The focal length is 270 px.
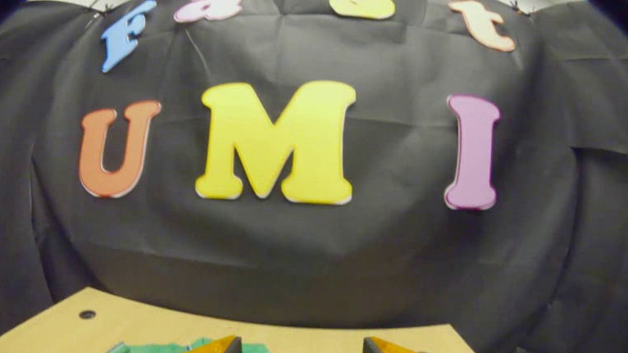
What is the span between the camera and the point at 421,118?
21.72 inches

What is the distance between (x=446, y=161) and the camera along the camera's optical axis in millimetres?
534

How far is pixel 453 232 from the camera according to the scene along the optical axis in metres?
0.52

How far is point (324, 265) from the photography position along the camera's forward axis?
0.53 meters

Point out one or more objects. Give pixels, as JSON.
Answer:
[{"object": "light wooden table", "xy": [49, 346]}]

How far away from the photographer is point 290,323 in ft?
1.75

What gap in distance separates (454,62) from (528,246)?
58.3 cm

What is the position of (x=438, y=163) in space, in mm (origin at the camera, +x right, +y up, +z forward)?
(273, 43, 535)

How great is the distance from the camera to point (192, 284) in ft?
1.76

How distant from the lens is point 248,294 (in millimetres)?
535

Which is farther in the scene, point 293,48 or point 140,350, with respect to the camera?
point 293,48

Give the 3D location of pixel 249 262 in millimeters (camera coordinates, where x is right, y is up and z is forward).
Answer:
(-143, -212, 537)

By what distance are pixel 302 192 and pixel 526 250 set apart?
0.61 m

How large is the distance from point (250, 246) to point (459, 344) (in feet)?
1.85

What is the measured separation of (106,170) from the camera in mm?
549

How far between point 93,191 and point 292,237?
58.4cm

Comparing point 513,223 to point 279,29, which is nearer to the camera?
point 513,223
